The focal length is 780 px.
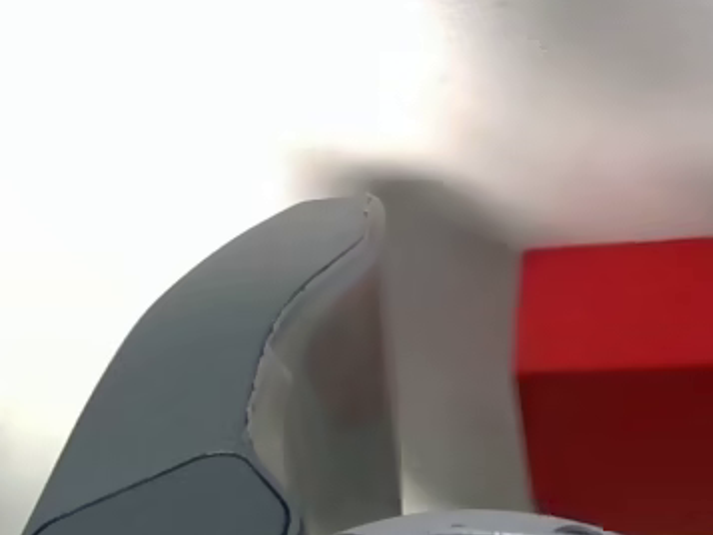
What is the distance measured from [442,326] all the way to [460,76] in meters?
0.057

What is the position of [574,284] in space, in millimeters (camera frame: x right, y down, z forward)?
(39, 3, 140)

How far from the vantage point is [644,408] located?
0.121 m

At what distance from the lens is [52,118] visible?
6.59 inches

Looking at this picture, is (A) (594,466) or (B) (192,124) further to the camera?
(B) (192,124)

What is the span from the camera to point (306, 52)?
14.7 cm

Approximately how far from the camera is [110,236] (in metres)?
0.180

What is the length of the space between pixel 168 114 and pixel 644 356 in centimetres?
10.3

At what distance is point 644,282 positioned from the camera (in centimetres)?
13.8

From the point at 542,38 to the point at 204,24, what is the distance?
2.48 inches

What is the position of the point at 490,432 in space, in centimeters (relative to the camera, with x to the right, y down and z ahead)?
(3.2, 3.9, 18.5)

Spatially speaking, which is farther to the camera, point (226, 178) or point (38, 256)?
point (38, 256)

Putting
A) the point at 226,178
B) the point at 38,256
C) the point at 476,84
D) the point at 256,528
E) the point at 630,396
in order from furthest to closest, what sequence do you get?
the point at 38,256 > the point at 226,178 > the point at 476,84 > the point at 630,396 > the point at 256,528

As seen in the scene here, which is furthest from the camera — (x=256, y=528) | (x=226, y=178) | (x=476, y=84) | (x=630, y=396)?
(x=226, y=178)

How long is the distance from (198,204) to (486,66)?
69mm

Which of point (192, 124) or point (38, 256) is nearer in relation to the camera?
point (192, 124)

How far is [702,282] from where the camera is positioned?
0.135 meters

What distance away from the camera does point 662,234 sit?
0.491ft

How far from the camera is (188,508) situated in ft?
0.232

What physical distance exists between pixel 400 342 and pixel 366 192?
0.038 m

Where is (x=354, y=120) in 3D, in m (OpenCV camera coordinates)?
(0.000, -0.028, 0.152)

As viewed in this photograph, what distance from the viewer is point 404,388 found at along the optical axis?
7.24 inches

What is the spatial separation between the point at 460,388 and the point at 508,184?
0.053 m
